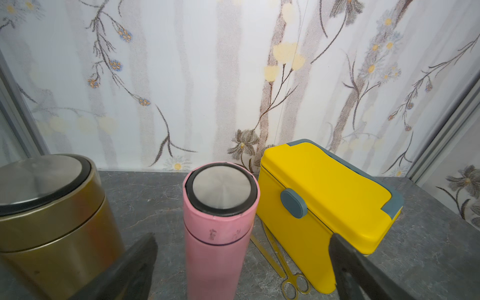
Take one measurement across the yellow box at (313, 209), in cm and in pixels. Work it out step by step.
True span: about 19.2 cm
Edge pixels: (285, 251), (346, 162)
Span in the image = sqrt((346 - 285)^2 + (251 - 162)^2) = 108 px
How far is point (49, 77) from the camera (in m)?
0.339
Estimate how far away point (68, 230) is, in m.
0.113
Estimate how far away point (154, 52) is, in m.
0.350
